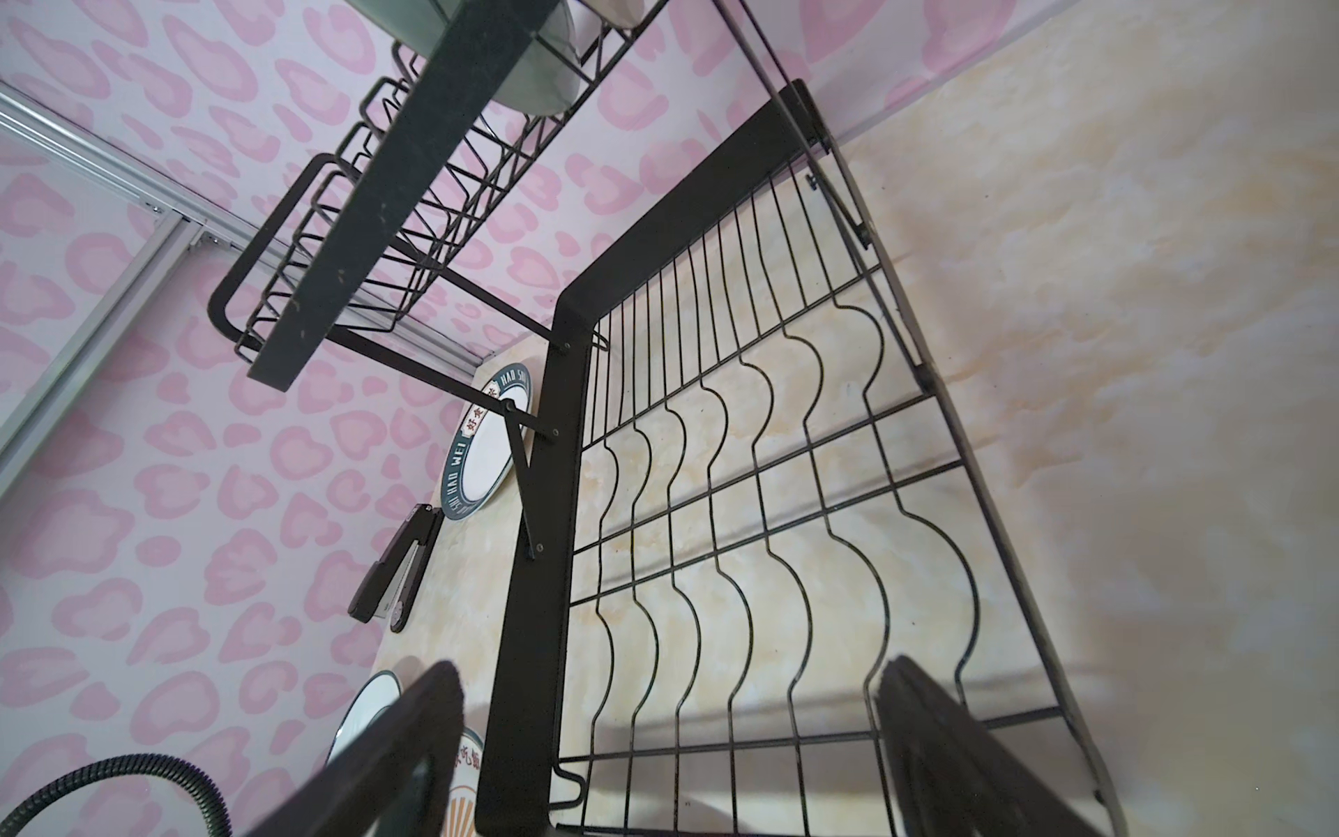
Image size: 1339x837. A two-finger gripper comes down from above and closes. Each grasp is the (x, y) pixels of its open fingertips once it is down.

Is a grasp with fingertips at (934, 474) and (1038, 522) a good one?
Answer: No

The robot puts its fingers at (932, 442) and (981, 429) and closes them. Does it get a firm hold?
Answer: Yes

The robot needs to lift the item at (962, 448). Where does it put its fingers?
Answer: [[965, 541], [1034, 525]]

